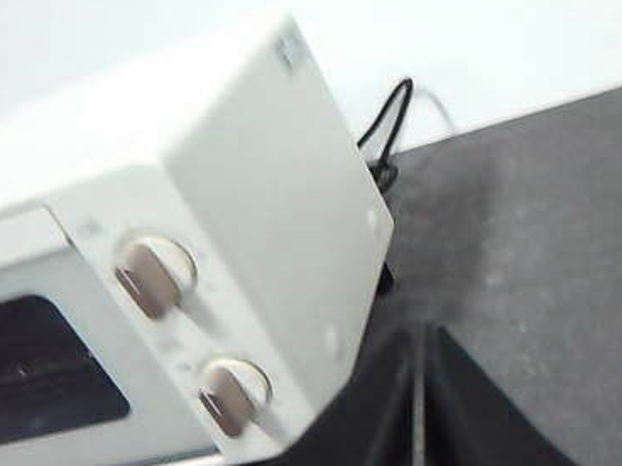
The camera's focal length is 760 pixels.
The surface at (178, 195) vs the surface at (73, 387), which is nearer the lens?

The surface at (178, 195).

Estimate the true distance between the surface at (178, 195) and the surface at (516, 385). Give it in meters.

0.209 meters.

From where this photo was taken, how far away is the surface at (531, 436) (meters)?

0.086 meters.

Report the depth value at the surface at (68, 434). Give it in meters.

0.451 meters.

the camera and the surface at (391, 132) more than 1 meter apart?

No.

